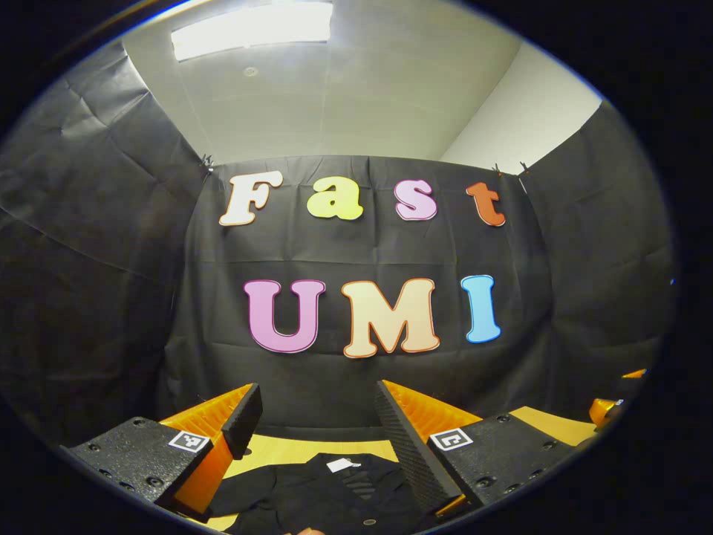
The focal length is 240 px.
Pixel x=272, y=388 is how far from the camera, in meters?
Maybe 0.682 m.

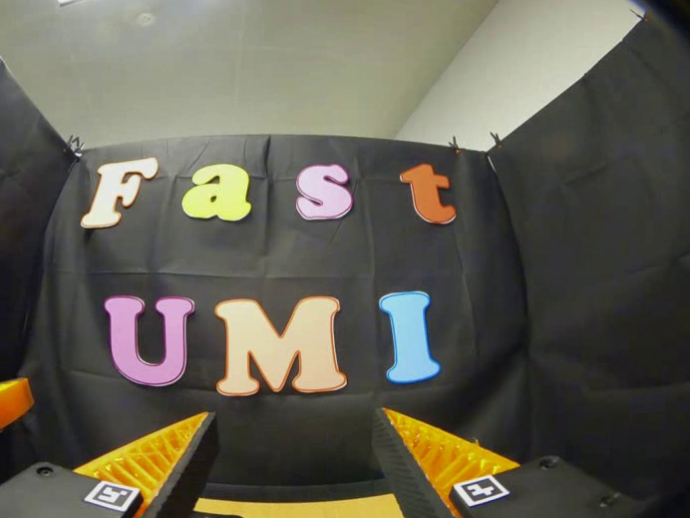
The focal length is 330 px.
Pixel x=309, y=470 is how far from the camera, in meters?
Maybe 0.713 m.

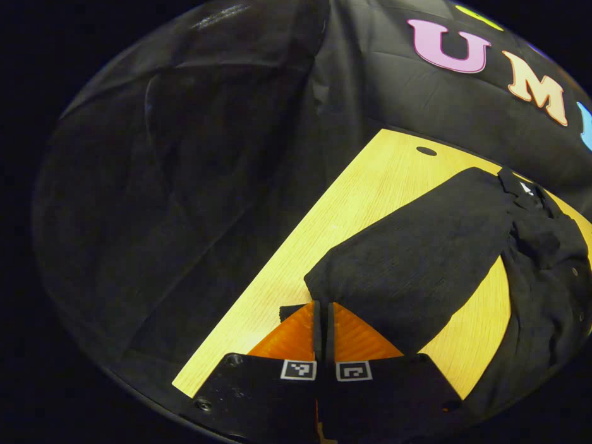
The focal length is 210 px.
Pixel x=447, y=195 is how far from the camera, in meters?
Maybe 0.226 m.

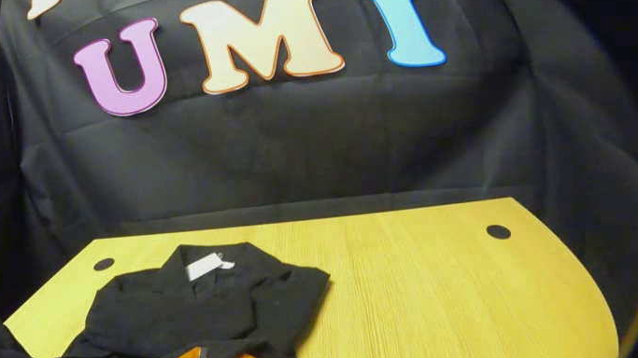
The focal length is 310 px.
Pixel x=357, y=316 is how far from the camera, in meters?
Maybe 0.376 m.

